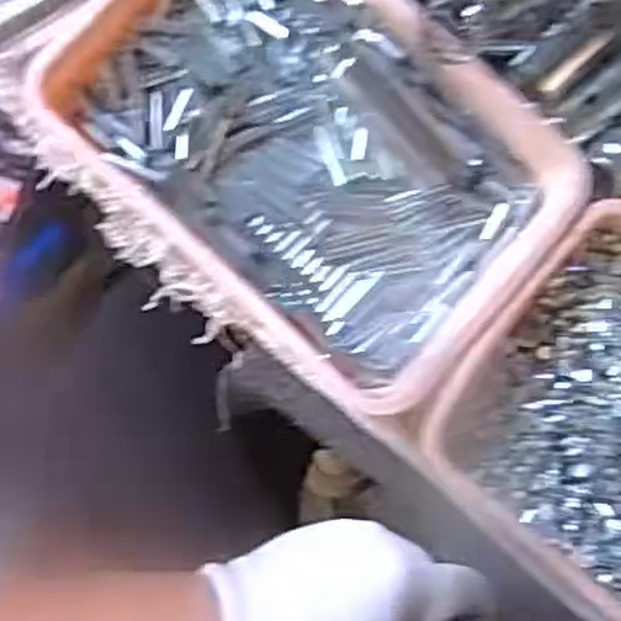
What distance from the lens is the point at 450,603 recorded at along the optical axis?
31.8 cm

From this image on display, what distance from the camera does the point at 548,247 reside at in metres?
0.334

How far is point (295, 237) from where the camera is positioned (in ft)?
1.184

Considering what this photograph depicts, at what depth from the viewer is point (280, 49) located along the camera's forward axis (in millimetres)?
355

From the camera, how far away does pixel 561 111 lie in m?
0.348

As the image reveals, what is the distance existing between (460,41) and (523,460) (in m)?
0.177

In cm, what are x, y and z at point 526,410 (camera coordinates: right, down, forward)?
(9.1, 4.2, 34.8)

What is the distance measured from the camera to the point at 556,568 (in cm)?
32.7

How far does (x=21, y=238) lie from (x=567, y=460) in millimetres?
348

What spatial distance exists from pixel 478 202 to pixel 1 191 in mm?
307

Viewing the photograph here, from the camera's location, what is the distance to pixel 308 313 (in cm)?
35.8

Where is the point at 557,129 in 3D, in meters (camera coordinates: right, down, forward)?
(0.103, -0.075, 0.347)

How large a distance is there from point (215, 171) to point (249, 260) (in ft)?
0.134

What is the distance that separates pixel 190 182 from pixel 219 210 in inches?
0.65

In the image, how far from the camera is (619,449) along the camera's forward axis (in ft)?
1.163

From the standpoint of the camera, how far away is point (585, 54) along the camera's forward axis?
34.0 centimetres

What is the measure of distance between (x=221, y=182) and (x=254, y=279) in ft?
0.143

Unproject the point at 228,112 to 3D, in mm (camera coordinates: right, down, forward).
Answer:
(-35, -84, 356)
